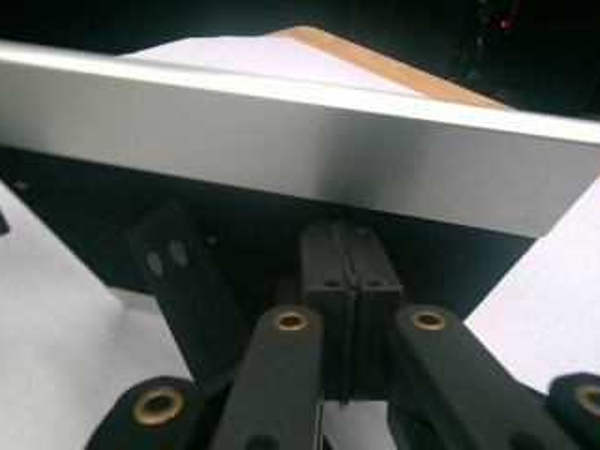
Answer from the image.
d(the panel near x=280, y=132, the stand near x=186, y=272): 0.06 m
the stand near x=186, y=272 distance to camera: 0.13 m
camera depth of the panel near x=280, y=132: 0.10 m
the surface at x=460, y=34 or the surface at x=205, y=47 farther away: The surface at x=460, y=34
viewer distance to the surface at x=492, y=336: 0.22 m
